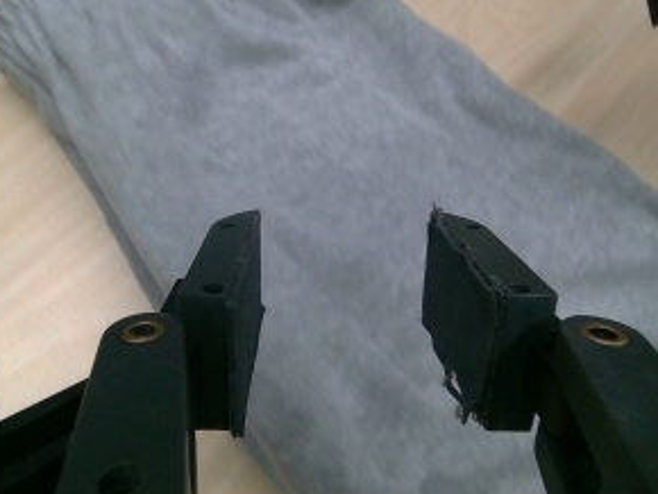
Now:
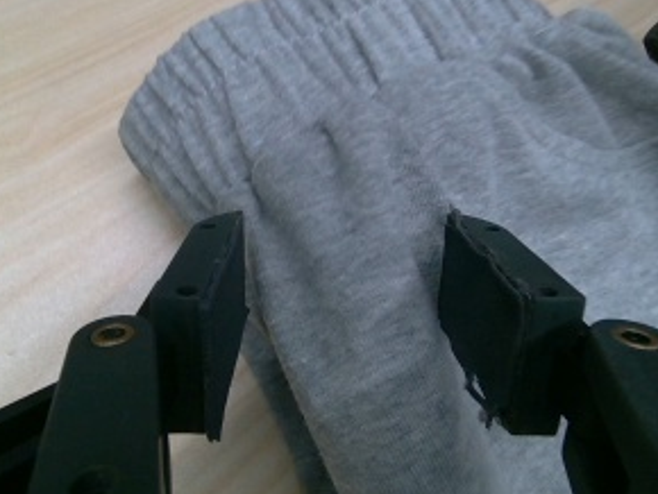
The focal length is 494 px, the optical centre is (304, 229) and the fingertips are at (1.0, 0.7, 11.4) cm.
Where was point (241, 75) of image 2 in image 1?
out of view
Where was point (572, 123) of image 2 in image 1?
[266, 7]
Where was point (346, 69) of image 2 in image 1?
out of view
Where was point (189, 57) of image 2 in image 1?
out of view
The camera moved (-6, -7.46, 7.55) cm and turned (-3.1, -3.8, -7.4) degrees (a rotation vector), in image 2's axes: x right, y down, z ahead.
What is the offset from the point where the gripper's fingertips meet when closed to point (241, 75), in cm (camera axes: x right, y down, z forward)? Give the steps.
Same point in image 1: out of view, so can't triangulate
Estimated depth ~ 13.1 cm
Right of the camera = (x - centre x) * depth / focal length = (241 - 304) * 13.1 / 494 = -1.7 cm
Down from the camera = (y - centre y) * depth / focal length = (75 - 229) * 13.1 / 494 = -4.1 cm
Offset = (right, down, depth) - fingertips = (-1.7, -4.1, 13.1) - (1.0, 0.7, 11.4) = (-2.7, -4.8, 1.7) cm
Would the fingertips close on that exact spot? no
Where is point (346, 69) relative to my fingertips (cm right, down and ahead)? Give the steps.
Same point in image 1: out of view, so can't triangulate
Estimated depth ~ 13.2 cm
Right of the camera = (x - centre x) * depth / focal length = (346 - 304) * 13.2 / 494 = 1.1 cm
Down from the camera = (y - centre y) * depth / focal length = (69 - 229) * 13.2 / 494 = -4.3 cm
Offset = (right, down, depth) - fingertips = (1.1, -4.3, 13.2) - (1.0, 0.7, 11.4) = (0.1, -5.0, 1.8) cm
Would the fingertips close on that exact spot? no
